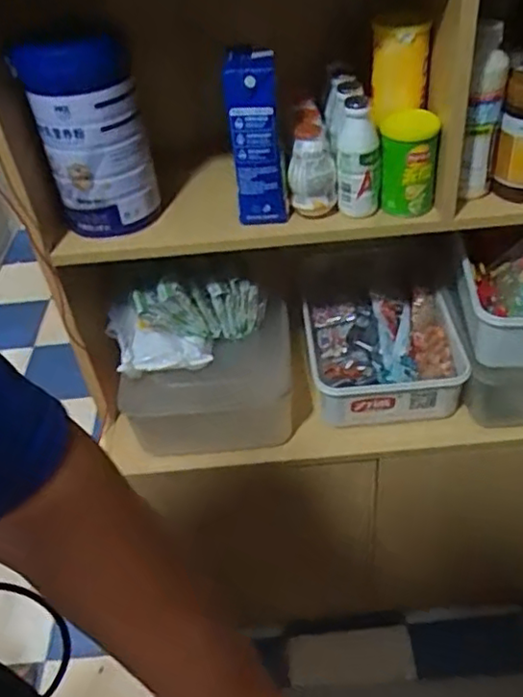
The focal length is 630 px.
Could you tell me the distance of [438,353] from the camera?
3.081ft

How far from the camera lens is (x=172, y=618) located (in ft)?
1.15

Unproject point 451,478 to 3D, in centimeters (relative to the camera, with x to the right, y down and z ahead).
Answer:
(28.8, 19.7, 95.5)

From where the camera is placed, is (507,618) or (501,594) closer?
(501,594)

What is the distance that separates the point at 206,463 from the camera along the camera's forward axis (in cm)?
94.8

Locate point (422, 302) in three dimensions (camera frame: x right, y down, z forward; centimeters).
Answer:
(25.5, -7.3, 99.3)

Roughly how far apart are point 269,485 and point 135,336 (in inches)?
12.16

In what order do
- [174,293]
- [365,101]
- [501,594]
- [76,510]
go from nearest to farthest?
[76,510] < [365,101] < [174,293] < [501,594]

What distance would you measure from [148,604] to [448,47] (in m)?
0.62

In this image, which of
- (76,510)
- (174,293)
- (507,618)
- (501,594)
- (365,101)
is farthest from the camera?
(507,618)

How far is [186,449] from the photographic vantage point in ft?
3.08

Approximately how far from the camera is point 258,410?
894 mm

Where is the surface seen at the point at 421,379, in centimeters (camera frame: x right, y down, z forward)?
(22.8, 4.4, 89.3)

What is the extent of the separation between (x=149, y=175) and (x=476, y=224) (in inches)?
16.38

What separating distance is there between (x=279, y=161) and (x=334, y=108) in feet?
0.42

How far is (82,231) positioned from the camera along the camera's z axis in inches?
32.17

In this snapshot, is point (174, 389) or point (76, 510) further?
point (174, 389)

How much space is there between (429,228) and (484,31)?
0.23 m

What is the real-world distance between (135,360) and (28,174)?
0.945ft

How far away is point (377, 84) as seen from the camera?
76.3cm

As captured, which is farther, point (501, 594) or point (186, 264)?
point (501, 594)

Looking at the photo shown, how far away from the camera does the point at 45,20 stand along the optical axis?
720 mm

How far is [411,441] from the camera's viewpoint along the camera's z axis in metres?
0.93
